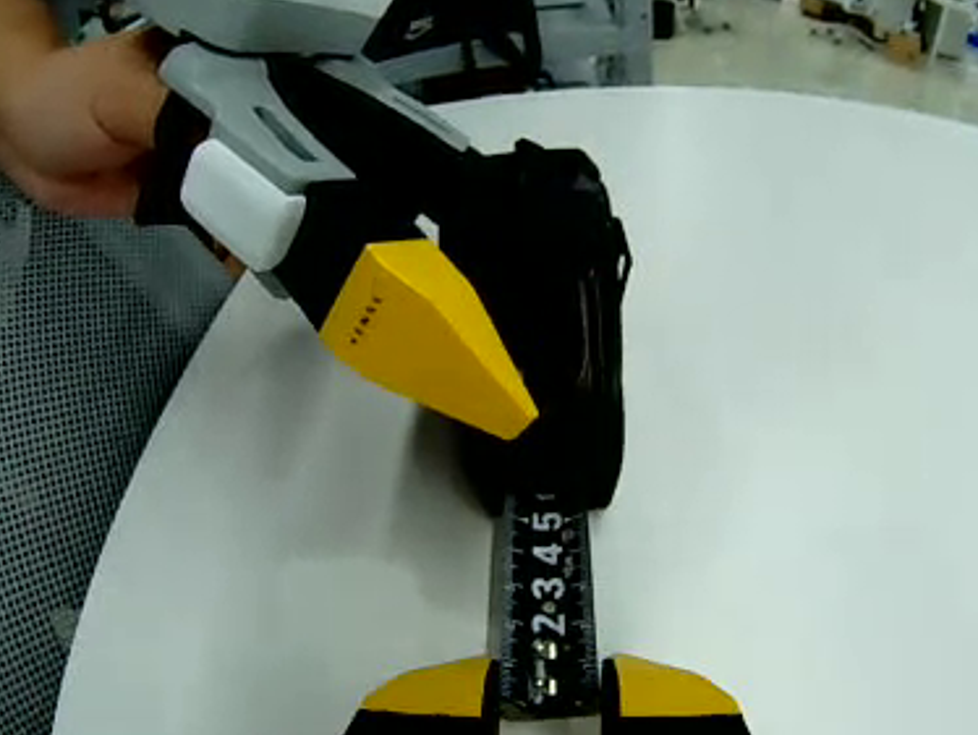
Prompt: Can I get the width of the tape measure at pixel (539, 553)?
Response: 2.3 cm

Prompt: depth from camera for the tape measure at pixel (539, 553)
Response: 13.9 cm

